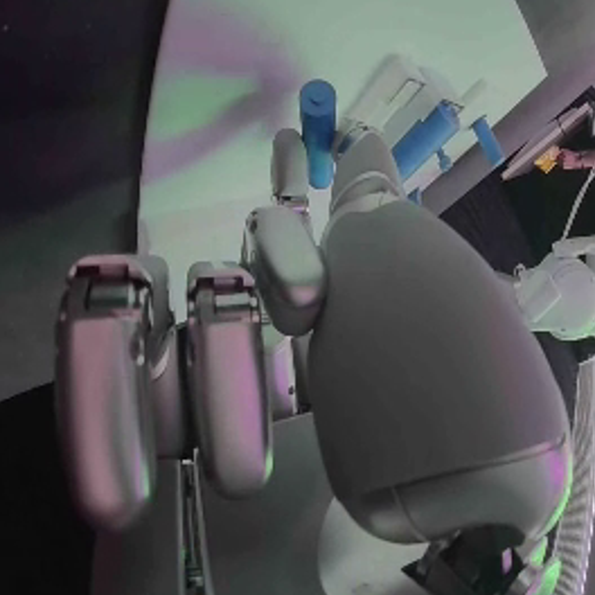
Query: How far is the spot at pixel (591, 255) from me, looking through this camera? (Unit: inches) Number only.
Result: 11
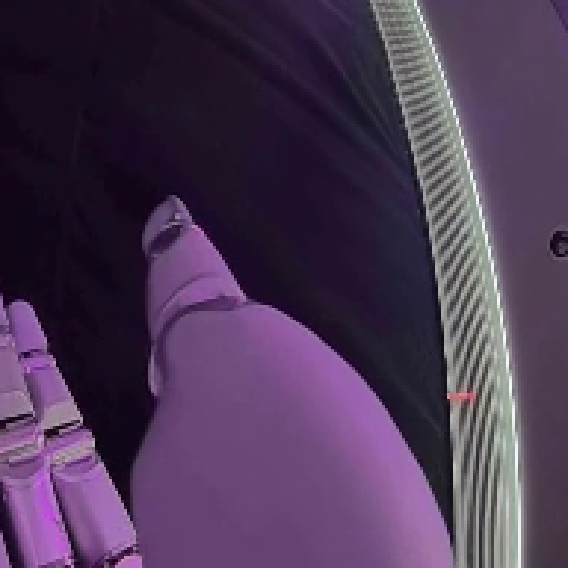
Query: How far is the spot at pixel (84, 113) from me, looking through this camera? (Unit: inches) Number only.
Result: 25
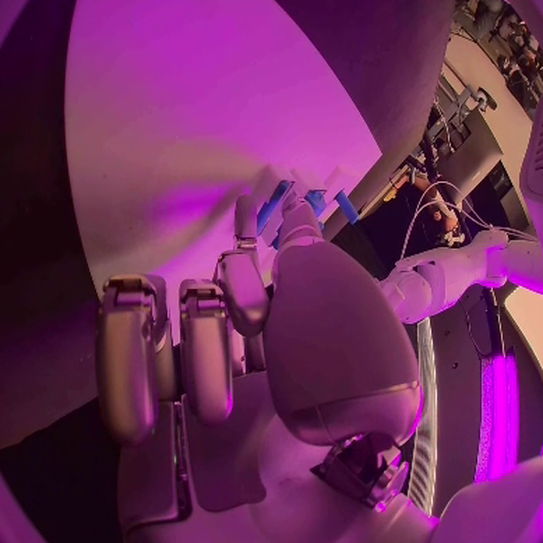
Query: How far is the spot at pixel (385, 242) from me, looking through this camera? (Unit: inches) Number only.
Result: 95
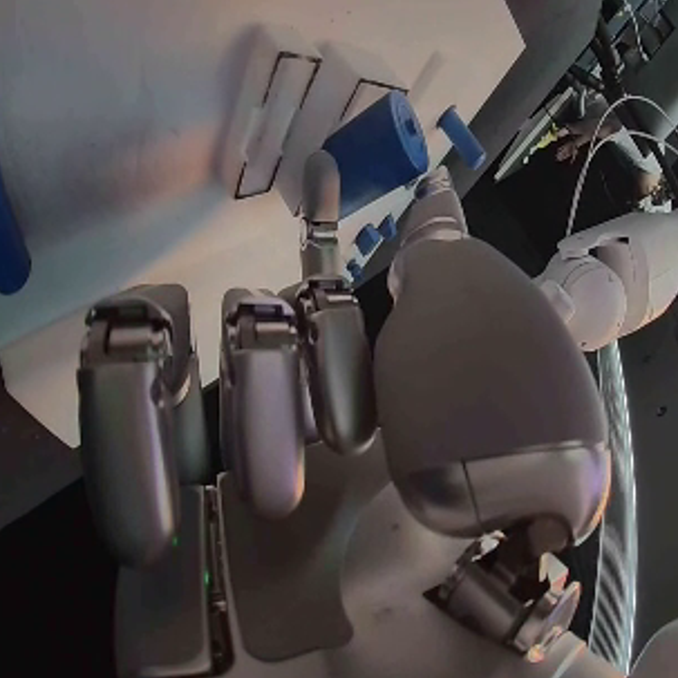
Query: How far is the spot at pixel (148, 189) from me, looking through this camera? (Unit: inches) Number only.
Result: 4
